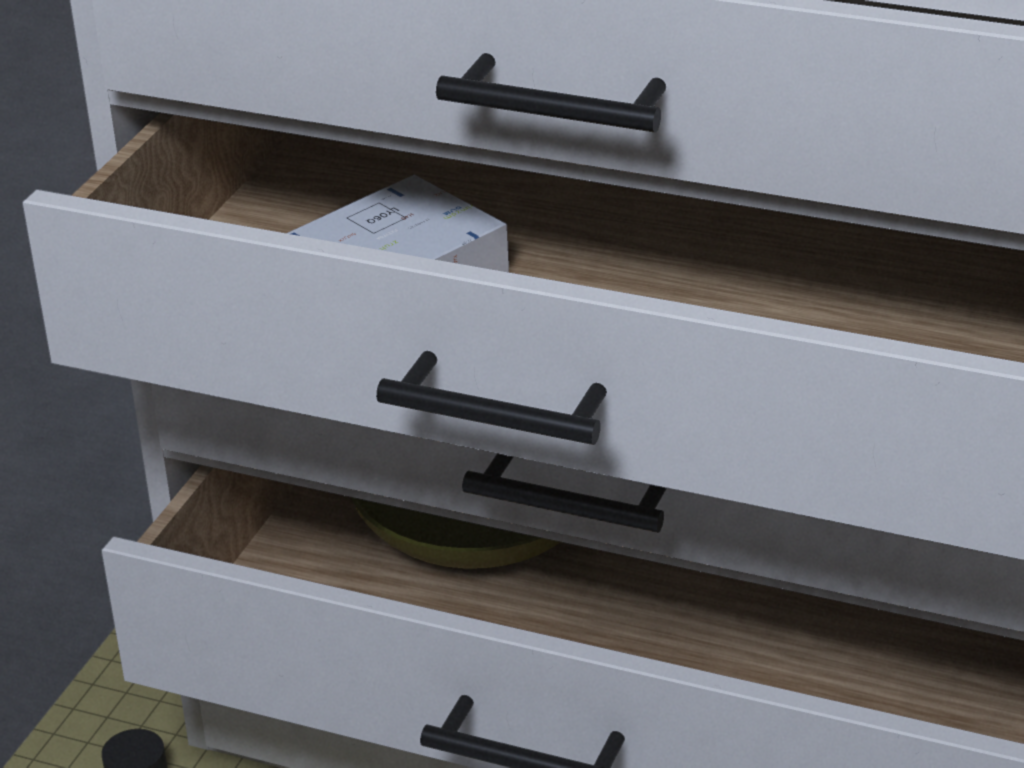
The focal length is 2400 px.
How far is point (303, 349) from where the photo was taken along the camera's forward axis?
1.10 m

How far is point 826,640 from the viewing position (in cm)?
130.2

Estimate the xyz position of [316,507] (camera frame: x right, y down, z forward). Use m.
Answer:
(-0.115, 0.073, 1.420)

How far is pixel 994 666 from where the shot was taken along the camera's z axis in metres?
1.28

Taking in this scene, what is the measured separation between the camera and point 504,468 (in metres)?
1.19

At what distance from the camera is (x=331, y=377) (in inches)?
43.48

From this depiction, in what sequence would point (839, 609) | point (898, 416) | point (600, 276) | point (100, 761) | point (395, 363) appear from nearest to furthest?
point (898, 416) < point (395, 363) < point (600, 276) < point (839, 609) < point (100, 761)

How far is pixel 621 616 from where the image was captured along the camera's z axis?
1326 millimetres

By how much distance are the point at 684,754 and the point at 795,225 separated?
0.28 meters

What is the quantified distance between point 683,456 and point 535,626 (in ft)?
0.97

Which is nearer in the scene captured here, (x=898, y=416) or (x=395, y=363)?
(x=898, y=416)

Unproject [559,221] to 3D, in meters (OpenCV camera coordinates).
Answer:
(0.025, -0.085, 1.257)

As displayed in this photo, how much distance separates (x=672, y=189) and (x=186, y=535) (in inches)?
14.88

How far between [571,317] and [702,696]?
0.22 meters

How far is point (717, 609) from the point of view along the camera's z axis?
1.33m

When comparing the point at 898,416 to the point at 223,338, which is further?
the point at 223,338

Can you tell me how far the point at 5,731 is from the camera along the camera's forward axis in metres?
2.50

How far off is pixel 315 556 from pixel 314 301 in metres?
0.33

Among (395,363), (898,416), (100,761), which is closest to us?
(898,416)

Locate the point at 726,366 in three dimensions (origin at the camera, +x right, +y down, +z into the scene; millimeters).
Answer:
(91, -7, 1016)

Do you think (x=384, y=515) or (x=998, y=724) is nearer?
(x=998, y=724)

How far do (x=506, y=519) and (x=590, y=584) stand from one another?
141mm

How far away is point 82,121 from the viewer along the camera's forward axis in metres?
3.61
